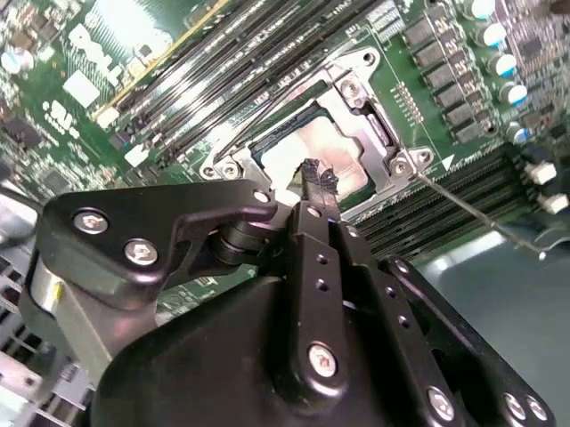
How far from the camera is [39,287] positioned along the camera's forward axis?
2.90 inches

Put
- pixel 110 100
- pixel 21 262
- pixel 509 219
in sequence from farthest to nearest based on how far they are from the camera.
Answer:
pixel 21 262 > pixel 509 219 > pixel 110 100

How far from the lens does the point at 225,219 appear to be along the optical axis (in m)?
0.100

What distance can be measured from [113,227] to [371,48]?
5.06 inches

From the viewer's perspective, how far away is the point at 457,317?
105 millimetres

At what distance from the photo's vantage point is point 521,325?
0.507 ft

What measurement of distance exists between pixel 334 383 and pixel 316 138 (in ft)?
0.404

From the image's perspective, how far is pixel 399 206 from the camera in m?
0.189

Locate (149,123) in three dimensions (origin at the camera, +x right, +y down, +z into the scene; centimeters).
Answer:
(-6.4, -4.2, 16.7)

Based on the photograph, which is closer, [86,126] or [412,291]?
[412,291]

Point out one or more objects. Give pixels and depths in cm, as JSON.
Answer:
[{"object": "thin locking lever", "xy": [460, 203], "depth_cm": 18.3}]

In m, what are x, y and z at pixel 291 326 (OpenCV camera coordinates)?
(0.002, 0.022, 0.067)

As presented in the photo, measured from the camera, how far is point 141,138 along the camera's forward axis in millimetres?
165

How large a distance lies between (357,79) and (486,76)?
0.189 feet

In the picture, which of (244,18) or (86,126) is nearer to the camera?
(244,18)

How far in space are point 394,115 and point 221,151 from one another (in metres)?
0.085

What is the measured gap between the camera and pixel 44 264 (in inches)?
2.77

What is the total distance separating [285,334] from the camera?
2.66 inches
